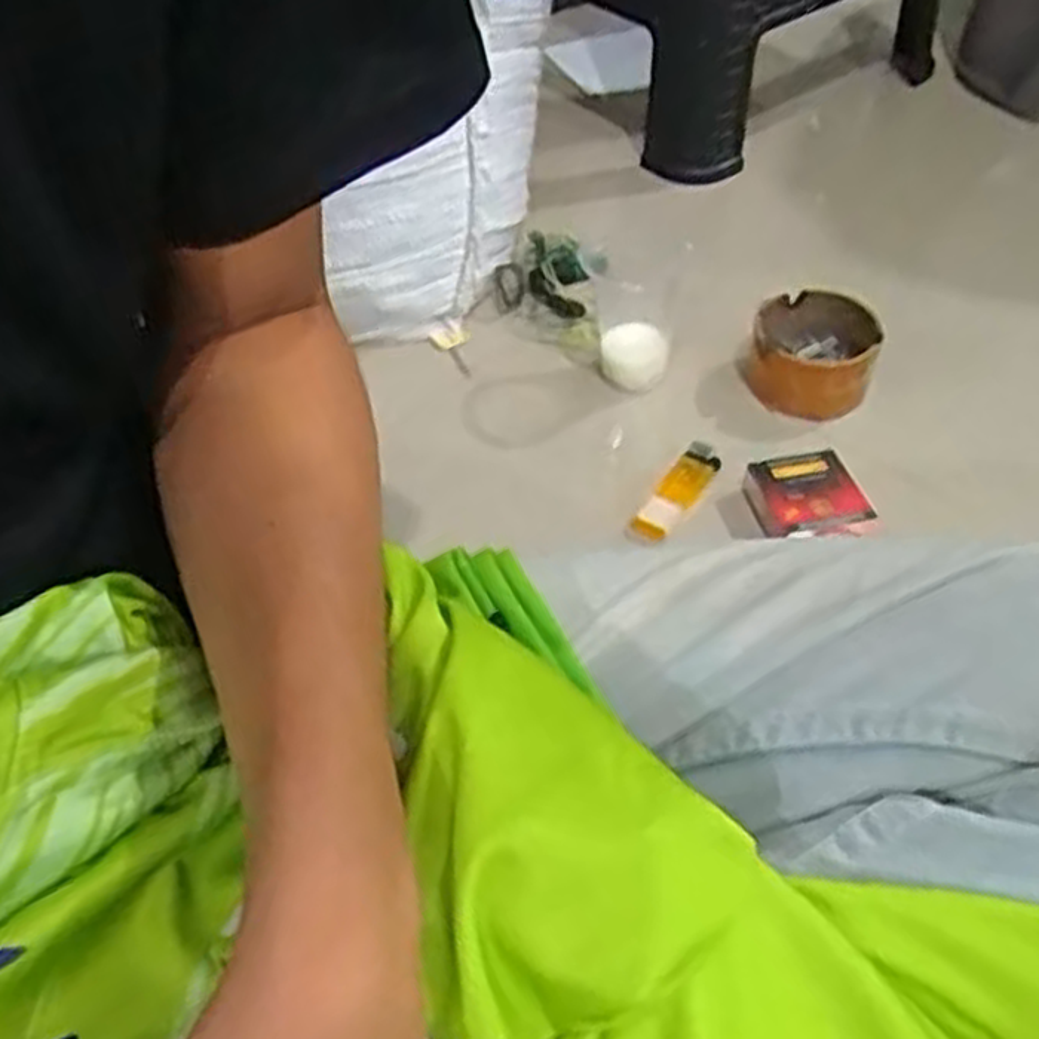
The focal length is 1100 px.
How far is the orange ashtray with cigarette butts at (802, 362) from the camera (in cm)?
72.7
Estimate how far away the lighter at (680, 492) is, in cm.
66.6
